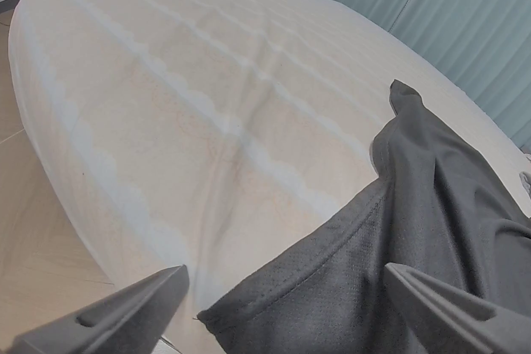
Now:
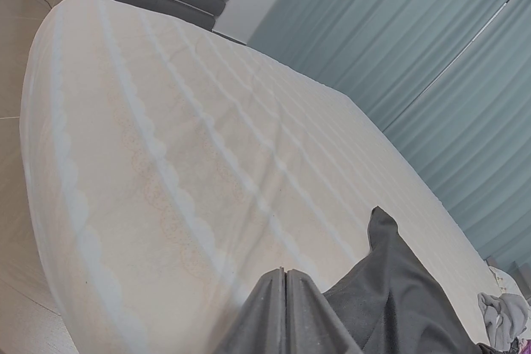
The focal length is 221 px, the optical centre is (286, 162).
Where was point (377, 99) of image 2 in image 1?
[373, 0]
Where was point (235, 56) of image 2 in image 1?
out of view
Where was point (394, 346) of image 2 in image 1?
[448, 201]
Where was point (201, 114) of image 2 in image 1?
[180, 20]
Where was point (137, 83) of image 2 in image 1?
[109, 13]
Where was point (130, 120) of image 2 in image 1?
[109, 36]
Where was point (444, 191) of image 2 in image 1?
[465, 82]
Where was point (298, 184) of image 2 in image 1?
[300, 60]
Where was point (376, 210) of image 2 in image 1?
[395, 83]
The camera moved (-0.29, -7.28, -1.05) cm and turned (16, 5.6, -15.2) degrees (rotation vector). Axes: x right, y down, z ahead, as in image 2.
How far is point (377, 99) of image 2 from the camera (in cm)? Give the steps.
Same point in image 1: (373, 0)
Lens distortion: too large to triangulate
Depth ≈ 158.8 cm
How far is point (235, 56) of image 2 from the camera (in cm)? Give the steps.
Same point in image 1: out of view, so can't triangulate
Depth ≈ 48.7 cm
